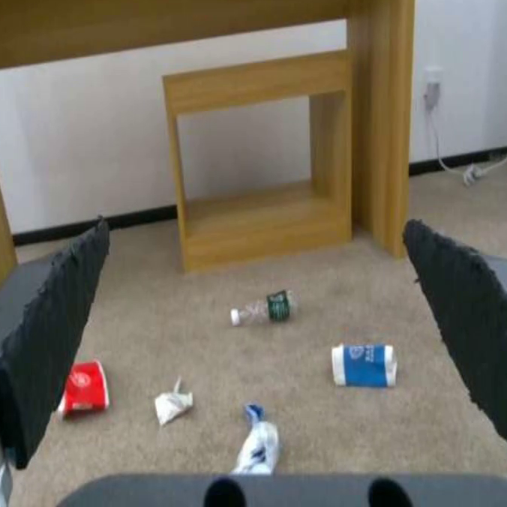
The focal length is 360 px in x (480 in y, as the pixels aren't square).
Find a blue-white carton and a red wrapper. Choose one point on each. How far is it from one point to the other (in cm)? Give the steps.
Blue-white carton: at (363, 365), depth ≈ 70.3 cm
Red wrapper: at (85, 387), depth ≈ 75.2 cm
Offset across the image ≈ 56.8 cm
Depth offset = 75.2 − 70.3 = 4.9 cm
Total distance = √(offset across the image² + depth offset²) = √(56.8² + 4.9²) = 57.0 cm
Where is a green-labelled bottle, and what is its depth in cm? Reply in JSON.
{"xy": [265, 307], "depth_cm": 91.1}
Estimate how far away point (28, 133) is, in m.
1.505
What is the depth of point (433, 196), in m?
1.486
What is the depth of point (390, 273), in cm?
103.5
